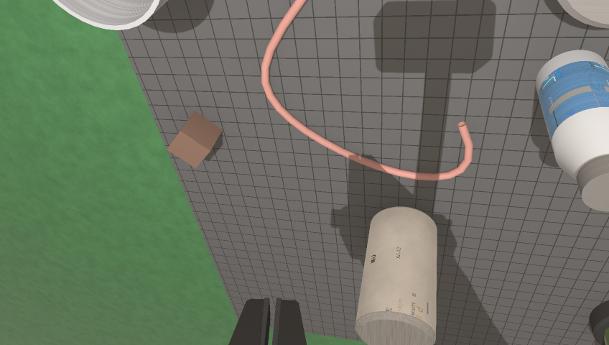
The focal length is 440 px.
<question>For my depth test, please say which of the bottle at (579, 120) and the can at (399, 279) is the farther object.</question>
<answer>the can</answer>
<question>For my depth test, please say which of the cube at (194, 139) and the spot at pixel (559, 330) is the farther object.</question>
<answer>the spot at pixel (559, 330)</answer>
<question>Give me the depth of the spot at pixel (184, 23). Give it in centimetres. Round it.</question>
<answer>35 centimetres</answer>
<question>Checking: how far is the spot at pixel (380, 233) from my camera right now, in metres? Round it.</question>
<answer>0.41 metres</answer>
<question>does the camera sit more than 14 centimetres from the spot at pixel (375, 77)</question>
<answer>yes</answer>
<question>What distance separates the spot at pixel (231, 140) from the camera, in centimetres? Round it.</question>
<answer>42 centimetres</answer>
